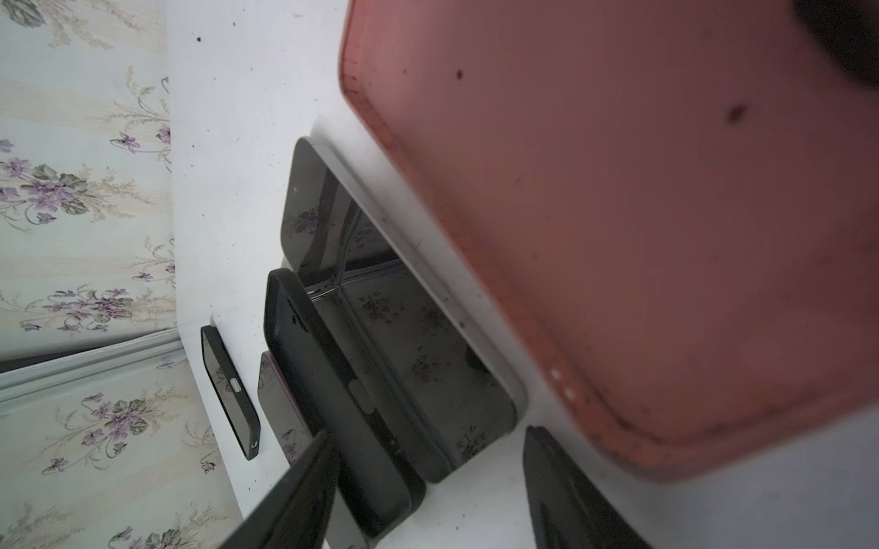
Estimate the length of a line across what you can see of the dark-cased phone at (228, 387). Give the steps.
Actual size ≈ 15.4 cm
Opposite edges: (201, 327), (258, 451)
Apparent size = √((258 − 201)² + (451 − 327)²) = 136 px
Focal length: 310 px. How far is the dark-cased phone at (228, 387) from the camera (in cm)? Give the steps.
Distance = focal length × actual size / apparent size = 310 × 15.4 / 136 = 35.1 cm
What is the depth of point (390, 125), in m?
0.111
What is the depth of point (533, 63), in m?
0.071
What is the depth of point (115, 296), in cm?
52.0
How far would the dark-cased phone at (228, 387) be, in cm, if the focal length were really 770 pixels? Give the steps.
Distance = focal length × actual size / apparent size = 770 × 15.4 / 136 = 87.2 cm
